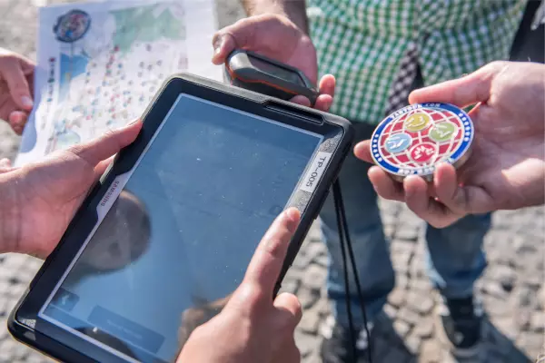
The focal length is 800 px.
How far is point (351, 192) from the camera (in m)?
0.84
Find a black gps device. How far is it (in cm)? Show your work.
Location: (268, 76)
Edges: (225, 62), (317, 93)
Span in the image = √((317 - 225)² + (93 - 62)²) = 97 px
Actual span ≈ 8.1 cm
Depth = focal length × actual span / span in the image = 800 × 8.1 / 97 = 66.8 cm
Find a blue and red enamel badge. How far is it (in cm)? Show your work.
Location: (421, 140)
Edges: (371, 152), (472, 126)
Span in the image = √((472 - 371)² + (152 - 126)²) = 104 px
Actual span ≈ 8.6 cm
Depth = focal length × actual span / span in the image = 800 × 8.6 / 104 = 66.2 cm
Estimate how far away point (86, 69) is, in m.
0.81
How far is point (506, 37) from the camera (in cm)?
76.8
